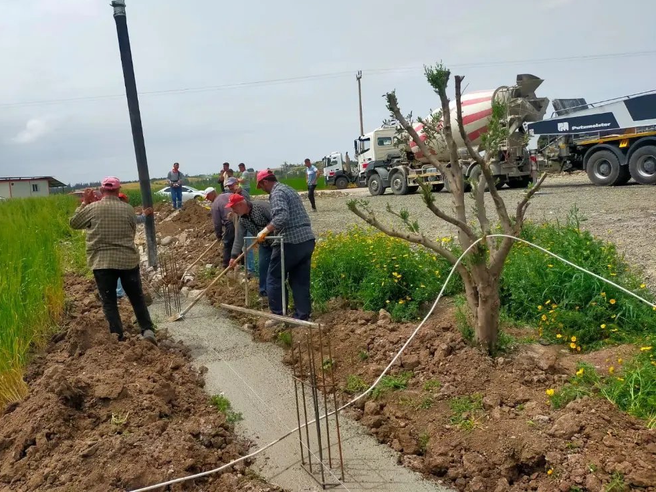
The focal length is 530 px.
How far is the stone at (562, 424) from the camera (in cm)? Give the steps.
Edges: (550, 429), (580, 429)
True span ≈ 15.8 cm
Span in the image = 580 - 550 = 30 px
Depth = focal length * true span / span in the image = 530 * 15.8 / 30 = 279.1 cm
